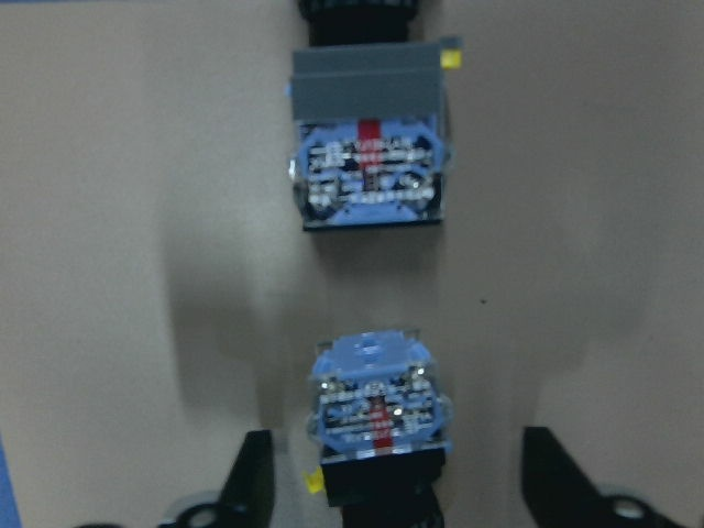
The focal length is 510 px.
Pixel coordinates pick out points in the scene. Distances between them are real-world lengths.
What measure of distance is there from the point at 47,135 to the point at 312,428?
0.341 feet

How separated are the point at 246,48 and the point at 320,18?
0.031 m

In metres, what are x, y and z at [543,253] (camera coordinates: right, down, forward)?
(0.055, -0.004, 0.148)

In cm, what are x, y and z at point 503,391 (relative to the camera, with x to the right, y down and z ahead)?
(4.6, 3.9, 15.9)

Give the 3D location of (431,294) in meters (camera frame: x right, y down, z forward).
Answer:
(0.023, 0.008, 0.150)

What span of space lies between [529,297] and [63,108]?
0.457ft

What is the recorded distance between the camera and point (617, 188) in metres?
0.144

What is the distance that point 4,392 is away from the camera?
0.153 metres

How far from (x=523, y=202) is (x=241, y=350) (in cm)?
9.2

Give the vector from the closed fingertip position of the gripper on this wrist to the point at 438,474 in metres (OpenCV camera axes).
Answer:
(0.008, -0.005, -0.033)

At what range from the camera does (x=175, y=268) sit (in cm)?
14.5

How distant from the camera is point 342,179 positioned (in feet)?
0.367

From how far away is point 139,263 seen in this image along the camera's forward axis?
145 millimetres

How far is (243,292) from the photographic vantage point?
14.8 cm

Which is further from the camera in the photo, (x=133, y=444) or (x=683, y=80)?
(x=133, y=444)

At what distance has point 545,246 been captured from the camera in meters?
0.147

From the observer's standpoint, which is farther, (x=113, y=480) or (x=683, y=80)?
(x=113, y=480)

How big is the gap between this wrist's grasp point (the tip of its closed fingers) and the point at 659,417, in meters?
0.085

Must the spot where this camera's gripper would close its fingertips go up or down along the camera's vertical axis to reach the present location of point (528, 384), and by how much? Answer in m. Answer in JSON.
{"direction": "up", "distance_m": 0.021}

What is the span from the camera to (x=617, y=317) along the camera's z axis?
0.504 ft

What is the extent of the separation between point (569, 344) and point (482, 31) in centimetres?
9.4

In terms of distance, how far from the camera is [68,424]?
0.156m

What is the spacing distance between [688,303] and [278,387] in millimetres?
126

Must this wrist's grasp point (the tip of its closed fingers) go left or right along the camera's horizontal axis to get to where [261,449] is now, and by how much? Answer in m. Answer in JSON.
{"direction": "left", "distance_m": 0.036}
